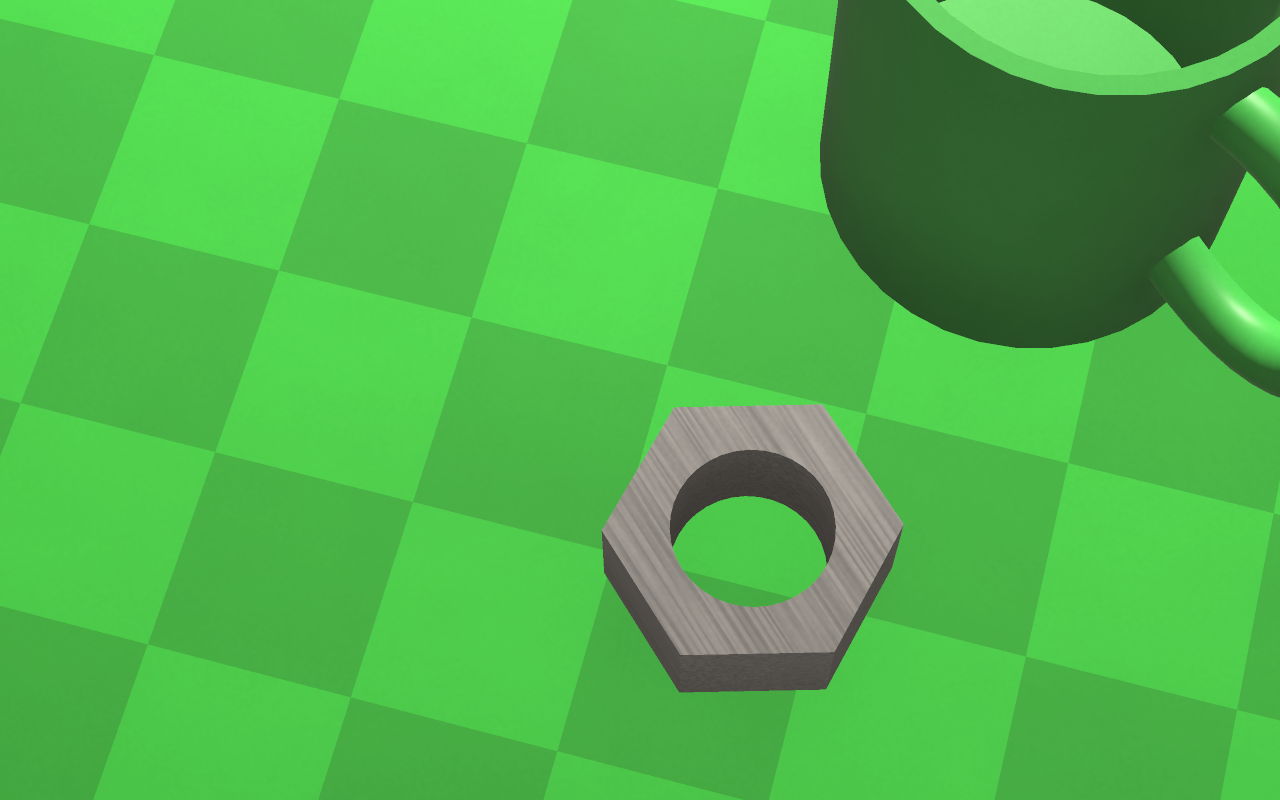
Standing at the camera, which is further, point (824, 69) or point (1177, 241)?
point (824, 69)

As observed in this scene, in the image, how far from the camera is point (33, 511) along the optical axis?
1.319ft

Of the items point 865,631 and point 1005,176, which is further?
point 865,631

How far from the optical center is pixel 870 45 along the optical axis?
0.360 meters

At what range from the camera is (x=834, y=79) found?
1.284 ft

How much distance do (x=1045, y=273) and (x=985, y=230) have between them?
0.047 feet

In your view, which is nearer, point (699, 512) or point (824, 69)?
point (699, 512)

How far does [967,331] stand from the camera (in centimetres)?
41.0

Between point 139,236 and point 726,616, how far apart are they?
12.0cm

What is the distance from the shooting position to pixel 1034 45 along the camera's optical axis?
0.427 meters

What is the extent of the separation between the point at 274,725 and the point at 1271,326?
0.160 meters

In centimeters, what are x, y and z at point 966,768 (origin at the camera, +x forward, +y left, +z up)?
(38.6, -4.9, -5.5)

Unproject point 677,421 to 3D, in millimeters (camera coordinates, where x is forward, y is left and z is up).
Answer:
(385, -6, -3)

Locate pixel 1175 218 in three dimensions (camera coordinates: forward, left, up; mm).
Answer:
(376, -78, 26)

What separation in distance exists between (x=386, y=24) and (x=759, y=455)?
0.106 meters

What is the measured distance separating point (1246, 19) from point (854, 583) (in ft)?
0.348

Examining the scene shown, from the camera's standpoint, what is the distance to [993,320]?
1.323 feet

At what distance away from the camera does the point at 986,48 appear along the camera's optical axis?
0.336m

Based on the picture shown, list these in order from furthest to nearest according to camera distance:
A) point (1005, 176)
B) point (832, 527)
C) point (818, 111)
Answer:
point (818, 111)
point (832, 527)
point (1005, 176)

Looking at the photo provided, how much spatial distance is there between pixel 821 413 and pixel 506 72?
88mm

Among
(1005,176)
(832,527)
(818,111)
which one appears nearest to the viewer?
(1005,176)

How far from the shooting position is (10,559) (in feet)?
1.309

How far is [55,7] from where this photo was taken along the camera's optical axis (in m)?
0.436
